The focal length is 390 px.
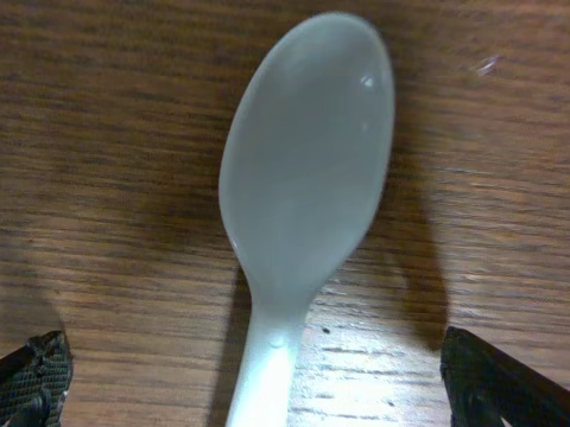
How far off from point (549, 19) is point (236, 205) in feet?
0.25

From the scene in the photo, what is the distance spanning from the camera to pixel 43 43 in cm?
7.3

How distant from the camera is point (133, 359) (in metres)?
0.10

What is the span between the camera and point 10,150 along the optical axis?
0.08m

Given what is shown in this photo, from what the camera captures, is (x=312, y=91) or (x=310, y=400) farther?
(x=310, y=400)

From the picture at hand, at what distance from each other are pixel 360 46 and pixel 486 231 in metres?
0.06

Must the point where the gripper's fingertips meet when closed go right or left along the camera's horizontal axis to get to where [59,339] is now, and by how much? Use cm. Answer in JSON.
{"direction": "left", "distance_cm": 4.4}

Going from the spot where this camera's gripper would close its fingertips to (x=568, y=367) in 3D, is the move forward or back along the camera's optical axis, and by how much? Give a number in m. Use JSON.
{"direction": "forward", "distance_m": 0.019}

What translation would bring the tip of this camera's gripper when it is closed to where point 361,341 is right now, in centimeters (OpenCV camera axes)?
(3.0, -0.1, 0.9)

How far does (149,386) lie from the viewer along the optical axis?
0.10m

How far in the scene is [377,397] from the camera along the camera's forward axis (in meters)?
0.11

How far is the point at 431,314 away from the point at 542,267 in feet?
0.10

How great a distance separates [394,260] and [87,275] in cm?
7.5

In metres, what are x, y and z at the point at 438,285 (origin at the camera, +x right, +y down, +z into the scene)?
(0.038, 0.018, 0.101)

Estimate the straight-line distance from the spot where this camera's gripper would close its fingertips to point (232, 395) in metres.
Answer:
0.02

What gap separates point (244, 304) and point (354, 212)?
0.04 metres

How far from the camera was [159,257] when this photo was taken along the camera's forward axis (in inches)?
3.54

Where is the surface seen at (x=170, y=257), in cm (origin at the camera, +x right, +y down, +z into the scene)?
(-2.8, 1.1, 9.0)

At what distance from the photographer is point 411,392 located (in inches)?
4.32

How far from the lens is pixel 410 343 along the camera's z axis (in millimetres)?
105

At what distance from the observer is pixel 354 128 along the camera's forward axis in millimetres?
78

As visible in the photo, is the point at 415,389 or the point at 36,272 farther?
the point at 415,389

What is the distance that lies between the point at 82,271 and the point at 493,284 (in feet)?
0.34

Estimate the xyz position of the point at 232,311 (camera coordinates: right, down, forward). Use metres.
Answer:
(-0.013, 0.025, 0.096)
